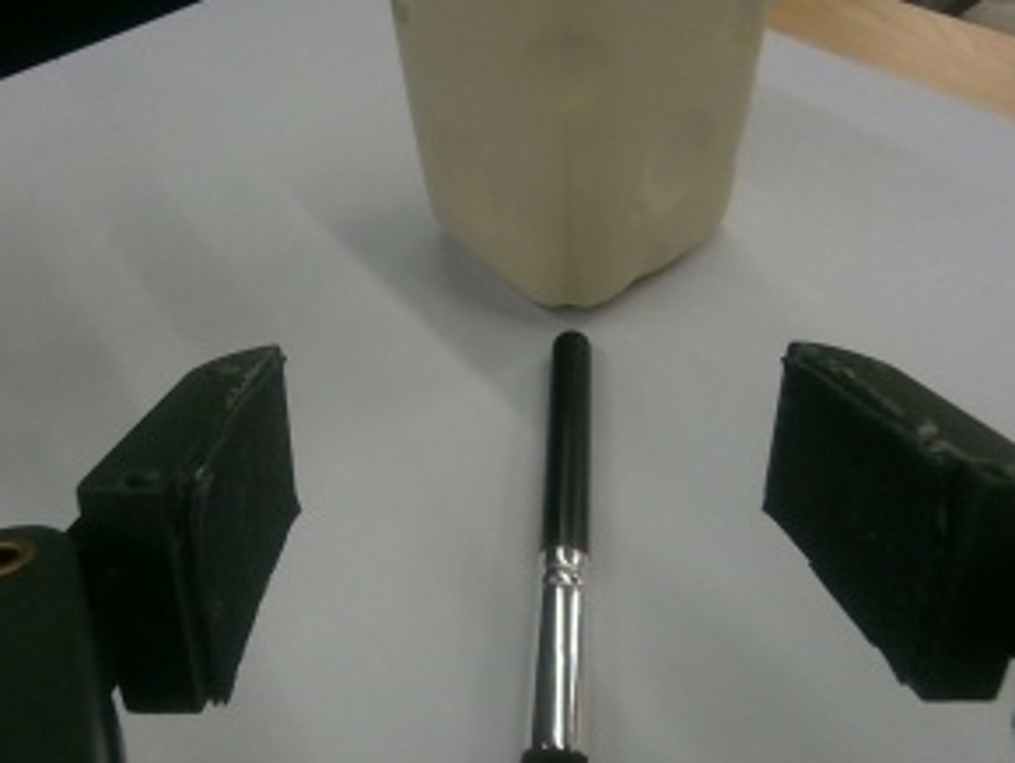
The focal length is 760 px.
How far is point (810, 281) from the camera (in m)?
0.24
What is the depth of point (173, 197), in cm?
30.6
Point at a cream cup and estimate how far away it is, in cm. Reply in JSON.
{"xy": [579, 120], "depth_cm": 18.5}
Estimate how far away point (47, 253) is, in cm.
29.0
